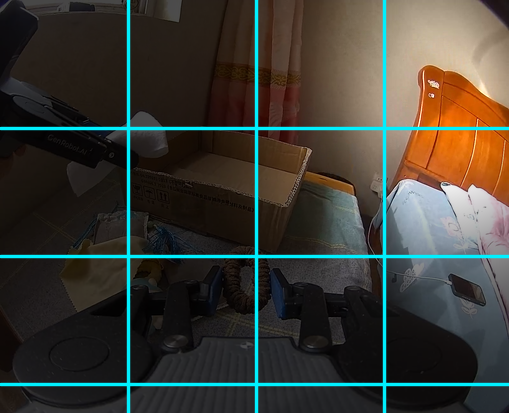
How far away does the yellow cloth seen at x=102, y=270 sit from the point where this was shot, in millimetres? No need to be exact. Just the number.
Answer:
236
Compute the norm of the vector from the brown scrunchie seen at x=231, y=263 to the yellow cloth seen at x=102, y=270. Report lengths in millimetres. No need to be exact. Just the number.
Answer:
192
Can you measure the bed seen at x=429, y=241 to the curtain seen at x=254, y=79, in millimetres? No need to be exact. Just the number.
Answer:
821
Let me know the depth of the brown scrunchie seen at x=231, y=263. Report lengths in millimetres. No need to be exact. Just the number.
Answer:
138
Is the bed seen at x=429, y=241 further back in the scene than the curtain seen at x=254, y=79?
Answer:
no
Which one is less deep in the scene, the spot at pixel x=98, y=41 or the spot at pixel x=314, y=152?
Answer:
spot at pixel x=98, y=41
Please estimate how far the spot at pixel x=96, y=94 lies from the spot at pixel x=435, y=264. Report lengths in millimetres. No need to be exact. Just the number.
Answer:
952
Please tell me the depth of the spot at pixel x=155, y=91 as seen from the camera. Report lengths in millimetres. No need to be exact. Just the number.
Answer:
562
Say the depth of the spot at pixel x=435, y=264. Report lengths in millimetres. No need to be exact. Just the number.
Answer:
501
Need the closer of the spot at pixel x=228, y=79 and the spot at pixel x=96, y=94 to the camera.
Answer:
spot at pixel x=96, y=94
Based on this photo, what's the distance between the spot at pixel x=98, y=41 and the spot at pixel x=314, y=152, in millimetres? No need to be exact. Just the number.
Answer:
1141
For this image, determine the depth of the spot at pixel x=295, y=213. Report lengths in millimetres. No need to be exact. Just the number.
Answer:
384
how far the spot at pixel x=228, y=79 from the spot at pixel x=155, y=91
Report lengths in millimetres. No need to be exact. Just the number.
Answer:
344
